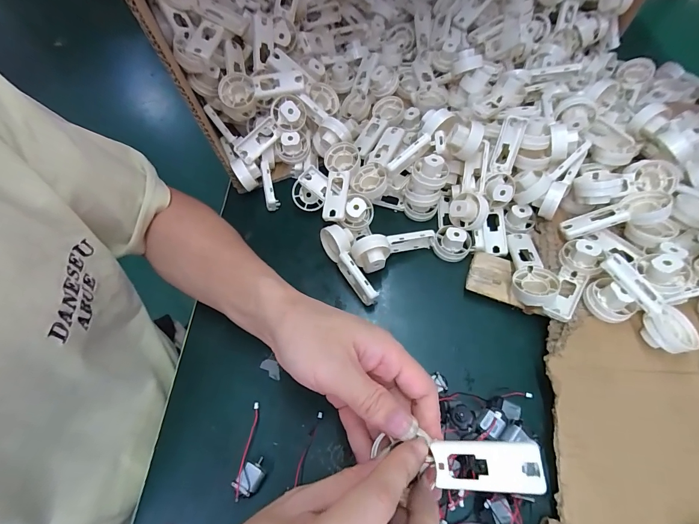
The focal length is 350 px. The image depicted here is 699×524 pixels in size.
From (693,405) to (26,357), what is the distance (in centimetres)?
48.6

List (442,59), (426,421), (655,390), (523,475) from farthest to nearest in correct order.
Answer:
(442,59) → (655,390) → (426,421) → (523,475)

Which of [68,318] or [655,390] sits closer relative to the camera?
[68,318]

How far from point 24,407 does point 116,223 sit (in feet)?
0.495

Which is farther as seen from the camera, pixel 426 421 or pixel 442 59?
pixel 442 59

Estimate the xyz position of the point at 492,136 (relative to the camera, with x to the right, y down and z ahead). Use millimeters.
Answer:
(165, -145, 397)

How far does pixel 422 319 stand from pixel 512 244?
4.94 inches

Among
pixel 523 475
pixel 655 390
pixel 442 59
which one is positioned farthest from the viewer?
pixel 442 59

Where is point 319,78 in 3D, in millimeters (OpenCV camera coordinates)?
(-37, -223, 419)

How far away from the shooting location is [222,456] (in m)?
0.293

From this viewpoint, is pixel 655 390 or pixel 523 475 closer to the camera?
pixel 523 475

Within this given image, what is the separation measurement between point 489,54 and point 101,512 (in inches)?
25.29

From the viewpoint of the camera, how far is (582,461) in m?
0.265

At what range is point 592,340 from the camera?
30.8 cm

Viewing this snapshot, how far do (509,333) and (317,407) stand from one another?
0.195 meters

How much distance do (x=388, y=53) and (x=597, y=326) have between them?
0.434 metres

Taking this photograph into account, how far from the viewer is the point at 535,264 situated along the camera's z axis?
33.6 cm

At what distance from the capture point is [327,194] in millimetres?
379

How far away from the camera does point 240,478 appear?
273mm

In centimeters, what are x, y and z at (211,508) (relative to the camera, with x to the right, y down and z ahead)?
(-11.0, 19.7, 27.6)

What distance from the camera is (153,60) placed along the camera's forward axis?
2249mm

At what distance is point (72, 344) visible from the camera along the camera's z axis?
236 millimetres

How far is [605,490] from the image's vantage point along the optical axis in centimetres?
25.7
